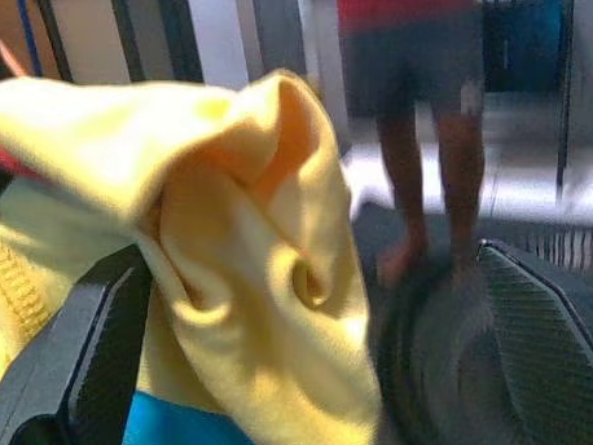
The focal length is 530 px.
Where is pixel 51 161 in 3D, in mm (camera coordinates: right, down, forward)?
(-45, -11, 94)

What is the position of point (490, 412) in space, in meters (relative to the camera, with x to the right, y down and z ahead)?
(0.195, 0.192, 0.555)

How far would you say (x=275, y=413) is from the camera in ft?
0.340

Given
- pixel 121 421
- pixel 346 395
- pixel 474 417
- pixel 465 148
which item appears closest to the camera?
pixel 121 421

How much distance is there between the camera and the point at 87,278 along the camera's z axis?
8.6 cm

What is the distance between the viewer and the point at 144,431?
0.374ft

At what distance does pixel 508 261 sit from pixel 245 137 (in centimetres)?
5.5

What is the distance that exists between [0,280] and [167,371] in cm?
4.4

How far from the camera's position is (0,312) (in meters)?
0.109

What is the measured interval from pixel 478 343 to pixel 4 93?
1.749ft

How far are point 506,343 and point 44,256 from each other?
0.100 meters

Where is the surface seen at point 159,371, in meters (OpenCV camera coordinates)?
(-0.029, 0.032, 0.112)

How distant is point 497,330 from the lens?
0.106 m

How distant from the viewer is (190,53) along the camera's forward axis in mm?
1003

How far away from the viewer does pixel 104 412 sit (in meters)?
0.078

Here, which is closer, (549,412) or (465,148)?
(549,412)

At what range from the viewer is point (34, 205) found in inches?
4.53

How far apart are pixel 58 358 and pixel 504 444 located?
57.6 centimetres

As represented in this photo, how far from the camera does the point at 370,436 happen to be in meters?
0.109

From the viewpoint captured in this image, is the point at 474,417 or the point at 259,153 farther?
the point at 474,417

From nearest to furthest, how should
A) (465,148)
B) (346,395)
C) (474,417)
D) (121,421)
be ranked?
(121,421), (346,395), (474,417), (465,148)

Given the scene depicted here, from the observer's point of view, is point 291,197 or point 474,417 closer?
point 291,197
